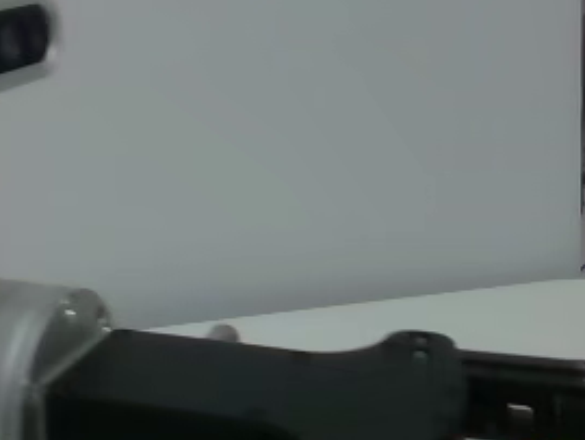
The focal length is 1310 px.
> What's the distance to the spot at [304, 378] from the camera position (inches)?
13.3 inches
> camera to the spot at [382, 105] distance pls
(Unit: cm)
88.3 centimetres
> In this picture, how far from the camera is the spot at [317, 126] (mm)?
871 millimetres
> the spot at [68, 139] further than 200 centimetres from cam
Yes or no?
No
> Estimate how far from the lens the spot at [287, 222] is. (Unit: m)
0.875 metres
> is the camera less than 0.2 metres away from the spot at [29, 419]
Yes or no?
No
